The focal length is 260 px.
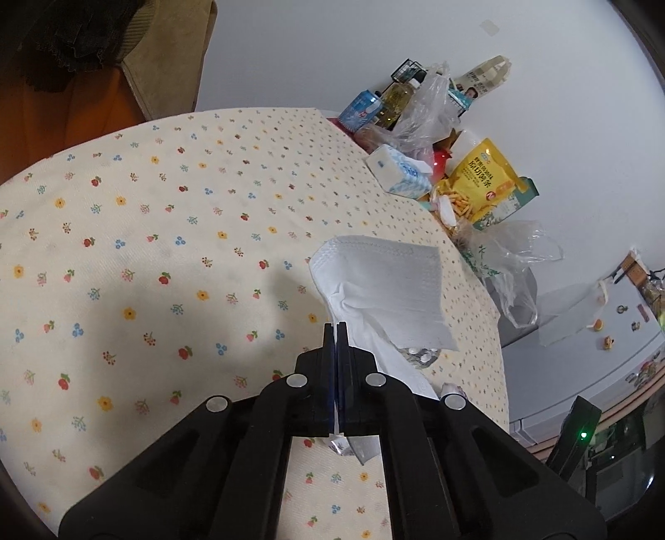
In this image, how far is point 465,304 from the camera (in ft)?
1.389

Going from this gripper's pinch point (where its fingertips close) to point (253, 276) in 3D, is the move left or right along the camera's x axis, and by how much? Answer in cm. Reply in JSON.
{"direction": "left", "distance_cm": 5.4}

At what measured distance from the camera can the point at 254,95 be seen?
3.019ft

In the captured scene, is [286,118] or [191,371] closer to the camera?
[191,371]

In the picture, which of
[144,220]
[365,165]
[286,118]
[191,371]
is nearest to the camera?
[191,371]

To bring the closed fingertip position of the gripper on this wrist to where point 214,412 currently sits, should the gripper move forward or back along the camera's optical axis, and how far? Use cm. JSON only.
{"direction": "back", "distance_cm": 7.0}

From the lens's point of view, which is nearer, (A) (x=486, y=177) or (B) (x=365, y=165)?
(B) (x=365, y=165)

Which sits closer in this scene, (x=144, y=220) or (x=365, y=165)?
(x=144, y=220)

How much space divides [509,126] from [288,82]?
0.900 meters

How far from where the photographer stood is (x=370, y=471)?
13.6cm

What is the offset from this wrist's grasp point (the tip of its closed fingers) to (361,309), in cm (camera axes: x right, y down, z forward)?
(1.7, -1.0, 1.8)

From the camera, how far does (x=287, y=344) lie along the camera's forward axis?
0.521 ft

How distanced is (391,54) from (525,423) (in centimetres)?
164.9

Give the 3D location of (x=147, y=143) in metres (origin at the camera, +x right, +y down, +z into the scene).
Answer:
(-0.151, -0.101, 0.151)

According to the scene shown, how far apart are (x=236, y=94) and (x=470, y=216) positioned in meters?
1.118

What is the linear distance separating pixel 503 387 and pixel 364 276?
45.5 centimetres

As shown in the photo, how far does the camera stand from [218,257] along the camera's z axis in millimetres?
158

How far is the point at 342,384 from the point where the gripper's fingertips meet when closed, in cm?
5.1

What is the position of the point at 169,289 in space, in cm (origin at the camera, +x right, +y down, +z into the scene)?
(-9.2, 1.3, 12.4)

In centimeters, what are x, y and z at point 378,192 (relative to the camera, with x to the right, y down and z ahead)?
(7.8, -12.6, 42.0)

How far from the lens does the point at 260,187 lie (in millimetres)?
226

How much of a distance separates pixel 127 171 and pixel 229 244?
10.0cm

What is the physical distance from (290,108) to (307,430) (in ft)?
1.555

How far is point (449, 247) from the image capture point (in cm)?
50.9

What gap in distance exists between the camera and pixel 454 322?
1.137 feet

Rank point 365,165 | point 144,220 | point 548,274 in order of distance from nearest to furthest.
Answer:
point 144,220 < point 365,165 < point 548,274

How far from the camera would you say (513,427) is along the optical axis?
0.787 meters
